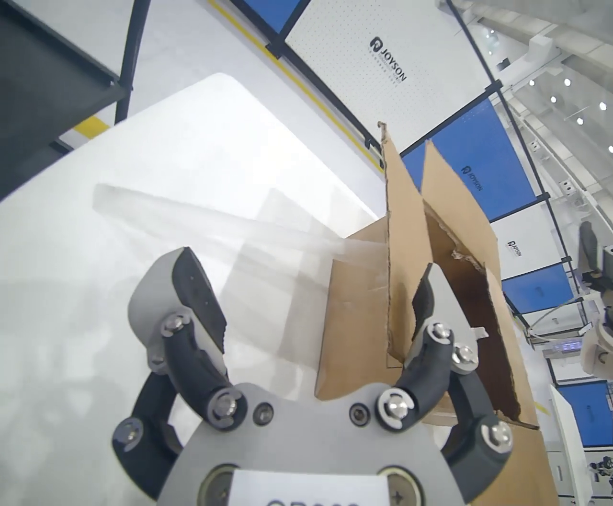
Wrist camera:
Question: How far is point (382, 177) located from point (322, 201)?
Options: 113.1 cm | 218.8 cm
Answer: 218.8 cm

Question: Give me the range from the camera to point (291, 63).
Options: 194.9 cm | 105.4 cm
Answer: 194.9 cm

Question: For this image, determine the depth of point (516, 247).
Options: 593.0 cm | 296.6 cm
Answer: 296.6 cm

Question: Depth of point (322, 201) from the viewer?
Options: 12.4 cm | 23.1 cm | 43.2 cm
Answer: 43.2 cm

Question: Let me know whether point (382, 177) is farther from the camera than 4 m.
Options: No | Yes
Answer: No

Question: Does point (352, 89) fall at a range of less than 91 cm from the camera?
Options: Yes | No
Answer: No

